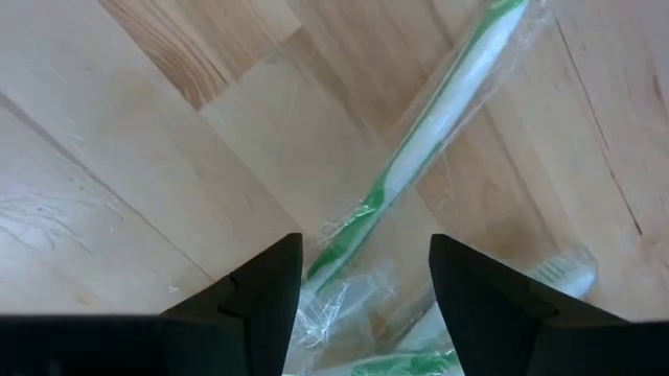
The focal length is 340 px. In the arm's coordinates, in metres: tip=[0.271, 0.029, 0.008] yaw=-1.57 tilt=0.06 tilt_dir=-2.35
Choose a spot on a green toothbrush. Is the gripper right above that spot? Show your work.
Green toothbrush: pixel (419, 146)
Going straight down, the gripper lands at: (361, 214)
Offset right in the picture ≈ 0.020 m
Offset up in the picture ≈ 0.027 m
Picture right, in the arm's axes = (cos(yaw), sin(yaw)) = (cos(-1.57), sin(-1.57)) = (0.001, -1.000)
Picture up, in the arm's axes = (-sin(yaw), cos(yaw)) = (1.000, 0.001)
Move = offset right · picture right + offset up · picture up = 0.020 · (0.001, -1.000) + 0.027 · (1.000, 0.001) = (0.027, -0.020) m
Target = tip + move = (0.271, 0.029) + (0.027, -0.020) = (0.298, 0.009) m
Length of the move = √(0.027² + (-0.020)²) = 0.034 m
Lined up (within 0.02 m)? 0.034 ≥ 0.02, so no
